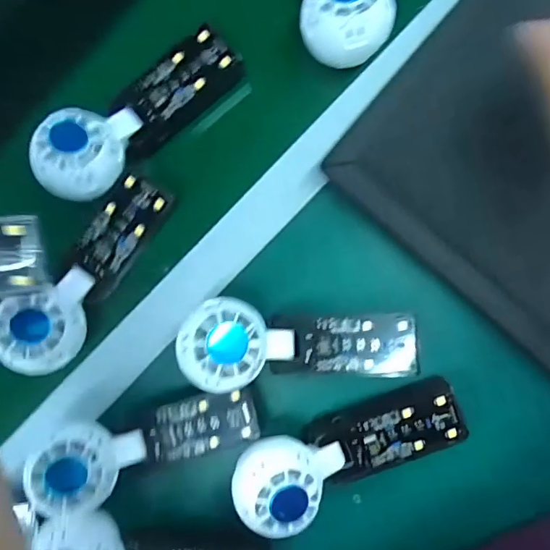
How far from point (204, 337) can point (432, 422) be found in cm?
17.3

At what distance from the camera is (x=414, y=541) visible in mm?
389

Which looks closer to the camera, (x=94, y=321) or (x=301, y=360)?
(x=301, y=360)

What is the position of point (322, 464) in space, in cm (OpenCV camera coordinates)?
(3.4, 13.6, 33.9)

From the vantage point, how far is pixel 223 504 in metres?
0.353

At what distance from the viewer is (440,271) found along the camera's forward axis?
0.356 metres

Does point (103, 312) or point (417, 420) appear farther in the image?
point (103, 312)

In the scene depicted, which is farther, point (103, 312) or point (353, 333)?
point (103, 312)

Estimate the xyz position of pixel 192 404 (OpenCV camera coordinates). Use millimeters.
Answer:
(-62, 97, 352)

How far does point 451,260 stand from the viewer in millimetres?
350

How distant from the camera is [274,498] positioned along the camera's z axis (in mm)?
312

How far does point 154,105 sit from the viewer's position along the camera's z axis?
356 mm

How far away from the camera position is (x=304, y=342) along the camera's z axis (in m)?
0.343

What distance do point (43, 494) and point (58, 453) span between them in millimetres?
29

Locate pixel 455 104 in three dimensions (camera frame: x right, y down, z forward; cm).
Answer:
(12.3, -11.6, 32.3)

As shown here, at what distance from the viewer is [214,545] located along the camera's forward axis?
13.68 inches

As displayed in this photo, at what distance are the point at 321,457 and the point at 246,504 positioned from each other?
2.44 inches

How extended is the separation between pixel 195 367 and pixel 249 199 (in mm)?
134

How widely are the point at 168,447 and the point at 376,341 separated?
17.0 cm

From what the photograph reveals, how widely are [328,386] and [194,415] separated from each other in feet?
0.335

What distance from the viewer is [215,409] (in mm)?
349
